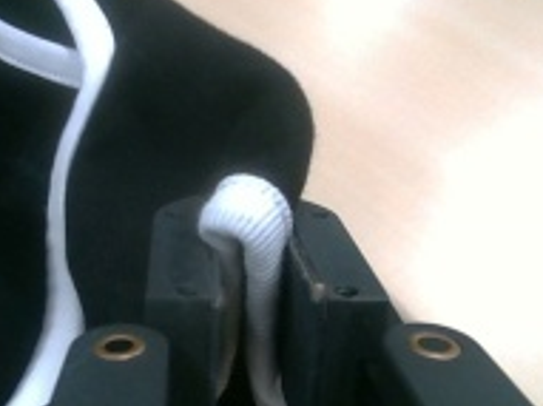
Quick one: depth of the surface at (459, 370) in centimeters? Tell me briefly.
Approximately 6.8 centimetres.
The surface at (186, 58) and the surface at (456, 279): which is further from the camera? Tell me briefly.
The surface at (456, 279) is the more distant one.
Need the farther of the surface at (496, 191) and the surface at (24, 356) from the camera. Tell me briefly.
I think the surface at (496, 191).
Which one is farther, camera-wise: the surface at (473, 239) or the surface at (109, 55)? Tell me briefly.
I'd go with the surface at (473, 239).
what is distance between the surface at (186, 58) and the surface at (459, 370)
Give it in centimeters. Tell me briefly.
Just about 10.8 centimetres.
